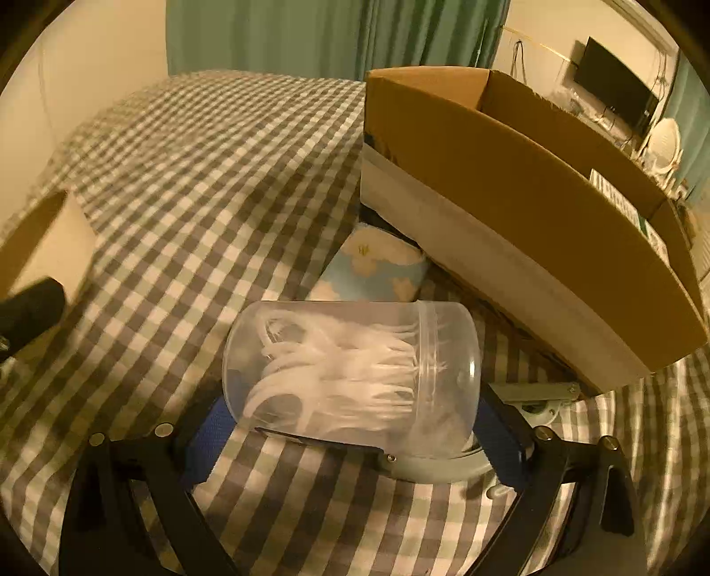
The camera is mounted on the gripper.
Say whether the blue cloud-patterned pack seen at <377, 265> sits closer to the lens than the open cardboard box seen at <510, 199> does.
no
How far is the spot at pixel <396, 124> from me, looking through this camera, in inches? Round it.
~4 inches
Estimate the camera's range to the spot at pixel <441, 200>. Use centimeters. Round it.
~12 centimeters
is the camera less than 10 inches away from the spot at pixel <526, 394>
yes
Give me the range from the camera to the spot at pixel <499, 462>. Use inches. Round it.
~3 inches
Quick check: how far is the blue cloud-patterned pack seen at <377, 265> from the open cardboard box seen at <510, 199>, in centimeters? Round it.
~8 centimeters
